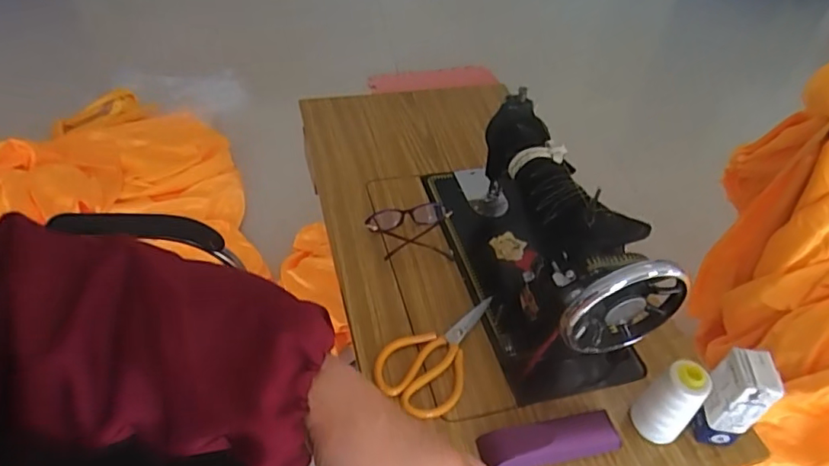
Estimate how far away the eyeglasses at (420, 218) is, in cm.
78.5
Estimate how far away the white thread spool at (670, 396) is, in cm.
59.0
